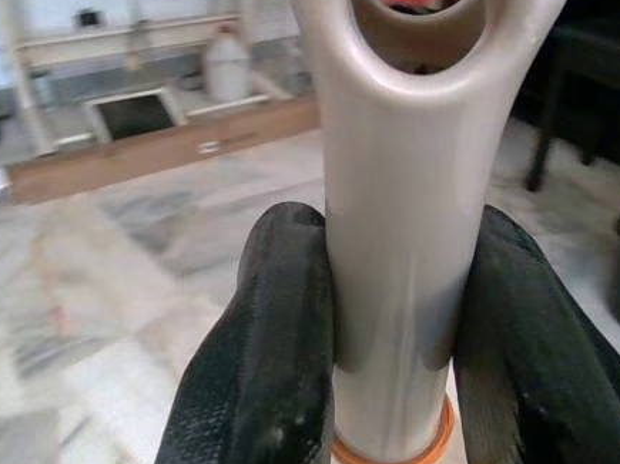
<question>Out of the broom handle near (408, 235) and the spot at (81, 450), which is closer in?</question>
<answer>the broom handle near (408, 235)</answer>
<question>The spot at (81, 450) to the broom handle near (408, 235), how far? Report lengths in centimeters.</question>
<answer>~100.5 cm</answer>
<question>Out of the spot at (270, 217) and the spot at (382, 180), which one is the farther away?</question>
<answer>the spot at (270, 217)</answer>
